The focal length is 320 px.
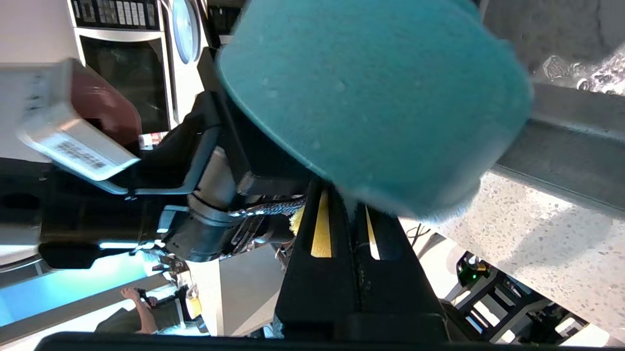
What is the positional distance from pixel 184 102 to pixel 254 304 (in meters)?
1.173

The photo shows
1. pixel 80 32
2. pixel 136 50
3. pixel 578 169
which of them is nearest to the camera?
pixel 578 169

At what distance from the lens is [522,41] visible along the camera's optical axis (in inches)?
17.45

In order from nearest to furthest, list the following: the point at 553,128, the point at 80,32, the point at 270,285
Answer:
the point at 553,128
the point at 80,32
the point at 270,285

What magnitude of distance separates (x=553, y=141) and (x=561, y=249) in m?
0.169

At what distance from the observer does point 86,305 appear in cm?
320.1

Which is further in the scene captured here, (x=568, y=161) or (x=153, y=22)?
(x=153, y=22)

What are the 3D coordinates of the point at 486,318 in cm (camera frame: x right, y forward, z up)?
(48.1, 86.8, -39.9)

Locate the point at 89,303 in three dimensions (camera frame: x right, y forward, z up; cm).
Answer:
(-229.6, 322.2, -132.5)

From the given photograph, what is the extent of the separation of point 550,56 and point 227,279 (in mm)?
1914

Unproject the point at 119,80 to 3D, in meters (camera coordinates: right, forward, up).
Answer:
(-0.676, 1.099, 0.330)

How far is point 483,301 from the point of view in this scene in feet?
3.005

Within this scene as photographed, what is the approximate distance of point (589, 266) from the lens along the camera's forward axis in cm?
26.0

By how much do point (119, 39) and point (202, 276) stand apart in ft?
3.488

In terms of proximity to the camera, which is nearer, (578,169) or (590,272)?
(590,272)

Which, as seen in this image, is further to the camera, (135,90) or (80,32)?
(135,90)

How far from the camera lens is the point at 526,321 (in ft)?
3.208

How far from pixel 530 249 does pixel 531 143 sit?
0.147m

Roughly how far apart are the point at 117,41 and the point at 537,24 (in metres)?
1.152

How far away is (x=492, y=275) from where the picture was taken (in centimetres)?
91.1

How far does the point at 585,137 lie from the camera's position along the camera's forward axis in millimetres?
391

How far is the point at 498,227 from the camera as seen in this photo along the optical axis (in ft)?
1.037

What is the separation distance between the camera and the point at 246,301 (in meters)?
1.787
